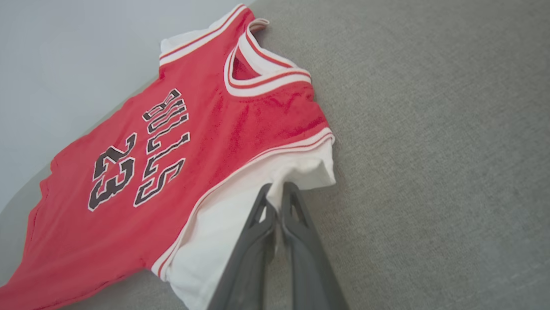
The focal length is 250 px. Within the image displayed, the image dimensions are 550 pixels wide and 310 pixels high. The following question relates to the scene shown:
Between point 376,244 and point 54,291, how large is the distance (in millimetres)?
298

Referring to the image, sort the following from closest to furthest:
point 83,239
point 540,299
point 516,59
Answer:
point 540,299 → point 516,59 → point 83,239

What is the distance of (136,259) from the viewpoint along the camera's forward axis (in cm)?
20.2

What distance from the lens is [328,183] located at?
0.169 meters

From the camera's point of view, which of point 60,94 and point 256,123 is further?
point 60,94

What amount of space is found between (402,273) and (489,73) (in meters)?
0.148

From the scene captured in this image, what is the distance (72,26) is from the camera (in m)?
0.544

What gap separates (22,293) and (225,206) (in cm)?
26.4

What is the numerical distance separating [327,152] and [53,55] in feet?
2.264

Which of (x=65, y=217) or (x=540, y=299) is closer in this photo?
(x=540, y=299)

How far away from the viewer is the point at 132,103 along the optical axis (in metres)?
0.389

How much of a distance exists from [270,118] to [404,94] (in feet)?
0.349

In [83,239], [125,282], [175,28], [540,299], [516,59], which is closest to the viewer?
[540,299]

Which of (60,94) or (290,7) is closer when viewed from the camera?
(290,7)

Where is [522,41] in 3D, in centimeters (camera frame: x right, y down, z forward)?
(17.3, -8.0, 16.5)

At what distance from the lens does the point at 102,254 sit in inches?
8.88

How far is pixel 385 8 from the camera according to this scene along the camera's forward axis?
245 millimetres

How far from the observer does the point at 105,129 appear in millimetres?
389

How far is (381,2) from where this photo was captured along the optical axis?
25.2cm

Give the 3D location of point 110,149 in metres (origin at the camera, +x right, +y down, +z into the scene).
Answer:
(-0.219, -0.006, 0.338)

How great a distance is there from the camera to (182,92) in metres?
0.323

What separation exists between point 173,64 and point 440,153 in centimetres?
36.4

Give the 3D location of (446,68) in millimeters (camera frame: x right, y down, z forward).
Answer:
(127, -64, 179)
